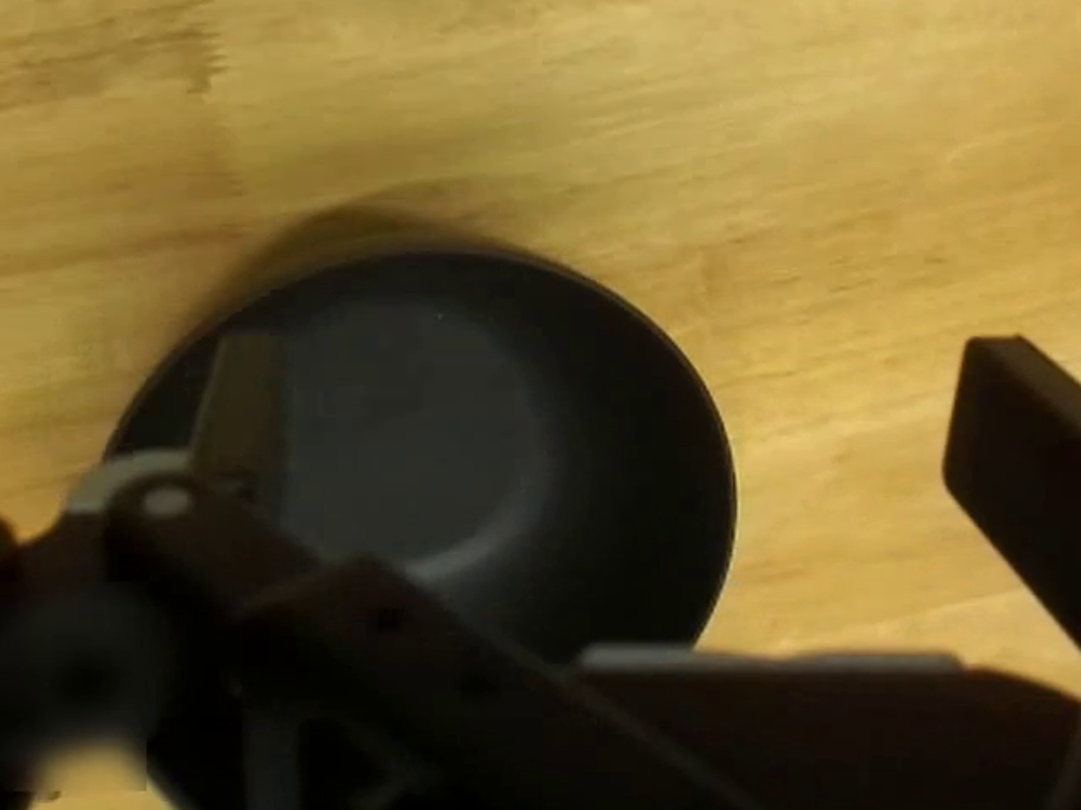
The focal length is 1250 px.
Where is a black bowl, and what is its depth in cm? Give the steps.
Location: (481, 410)
Edges: (233, 315), (732, 545)
Size in pixels = √((732 − 233)² + (545 − 315)²) = 549 px
Physical size ≈ 15.8 cm
Distance = focal length × physical size / size in pixels = 1250 × 15.8 / 549 = 36.0 cm
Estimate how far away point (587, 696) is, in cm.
8.2
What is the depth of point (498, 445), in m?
0.391
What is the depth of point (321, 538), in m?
0.390
